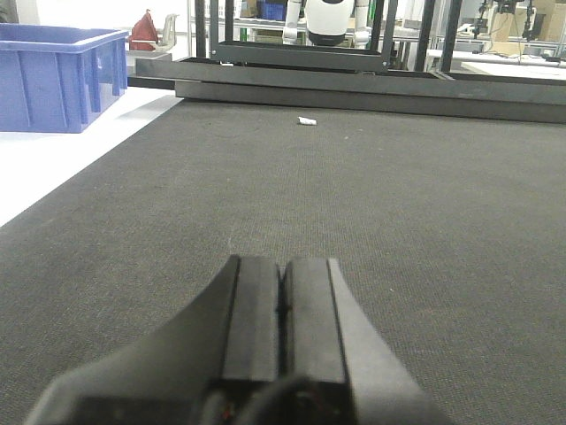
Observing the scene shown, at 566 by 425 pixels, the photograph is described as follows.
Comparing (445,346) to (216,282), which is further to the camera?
(445,346)

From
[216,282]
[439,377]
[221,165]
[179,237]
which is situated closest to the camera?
[216,282]

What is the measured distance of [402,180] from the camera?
60.4cm

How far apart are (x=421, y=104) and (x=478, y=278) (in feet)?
2.206

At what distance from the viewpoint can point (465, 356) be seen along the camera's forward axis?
0.295 meters

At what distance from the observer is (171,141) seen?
727 millimetres

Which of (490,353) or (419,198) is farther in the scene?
(419,198)

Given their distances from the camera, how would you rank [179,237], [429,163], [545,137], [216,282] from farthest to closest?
1. [545,137]
2. [429,163]
3. [179,237]
4. [216,282]

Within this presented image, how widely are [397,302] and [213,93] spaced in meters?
0.775

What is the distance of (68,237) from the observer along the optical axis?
1.376ft

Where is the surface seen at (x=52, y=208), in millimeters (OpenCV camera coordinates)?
(-240, 17, 478)

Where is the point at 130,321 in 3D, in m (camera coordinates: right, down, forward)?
(-0.101, 0.091, 0.311)

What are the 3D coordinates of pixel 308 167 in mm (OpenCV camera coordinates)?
(51, -37, 631)

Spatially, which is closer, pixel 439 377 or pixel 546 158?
pixel 439 377

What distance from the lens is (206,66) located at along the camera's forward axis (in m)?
0.994

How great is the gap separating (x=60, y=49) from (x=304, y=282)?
2.666ft

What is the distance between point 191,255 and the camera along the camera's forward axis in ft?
1.298

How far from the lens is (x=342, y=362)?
0.075 m

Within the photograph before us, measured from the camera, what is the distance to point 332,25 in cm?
266.9

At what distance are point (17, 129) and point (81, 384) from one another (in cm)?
91.4

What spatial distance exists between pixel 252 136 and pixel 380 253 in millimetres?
413

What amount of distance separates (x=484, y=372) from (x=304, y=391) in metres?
0.265

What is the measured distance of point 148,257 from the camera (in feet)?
1.283
